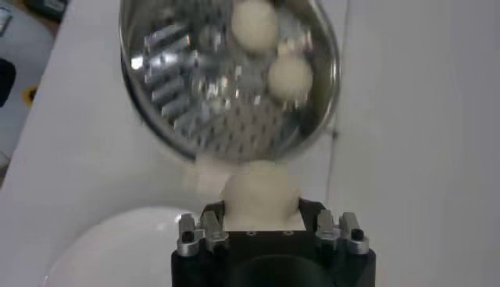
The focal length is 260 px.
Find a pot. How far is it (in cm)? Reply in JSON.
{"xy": [226, 79], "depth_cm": 38.2}
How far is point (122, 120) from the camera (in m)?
0.453
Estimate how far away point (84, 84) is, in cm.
43.7
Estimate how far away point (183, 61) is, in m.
0.358
